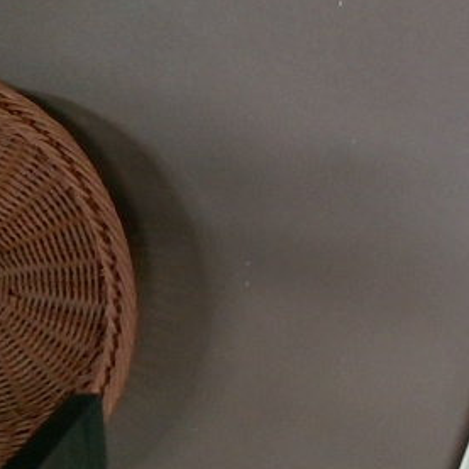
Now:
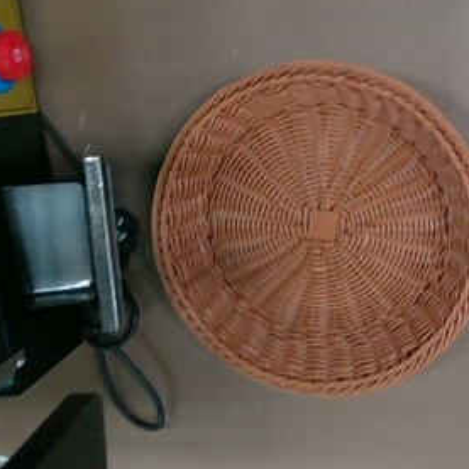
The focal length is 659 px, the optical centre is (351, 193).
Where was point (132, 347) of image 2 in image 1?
out of view
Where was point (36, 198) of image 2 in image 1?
out of view
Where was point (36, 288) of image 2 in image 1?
out of view
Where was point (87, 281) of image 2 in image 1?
out of view
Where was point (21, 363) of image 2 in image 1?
out of view
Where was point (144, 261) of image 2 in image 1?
out of view
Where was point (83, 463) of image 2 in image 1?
on the gripper
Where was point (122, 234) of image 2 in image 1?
out of view
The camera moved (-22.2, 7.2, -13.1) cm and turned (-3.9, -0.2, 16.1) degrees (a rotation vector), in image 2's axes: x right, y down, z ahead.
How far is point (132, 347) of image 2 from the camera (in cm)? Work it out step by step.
Same point in image 1: out of view, so can't triangulate
Estimated depth ≈ 65.7 cm
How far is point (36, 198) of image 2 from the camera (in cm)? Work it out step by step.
Same point in image 1: out of view, so can't triangulate
Estimated depth ≈ 56.8 cm
